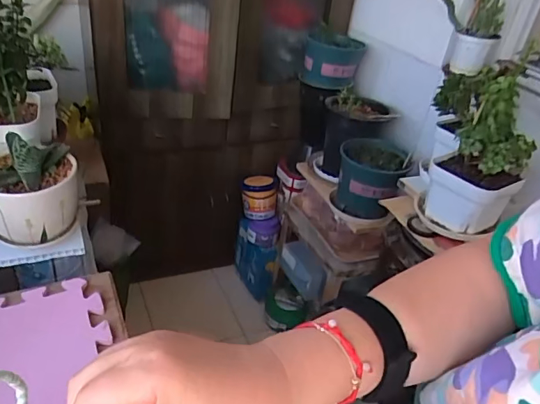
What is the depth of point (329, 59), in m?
1.47
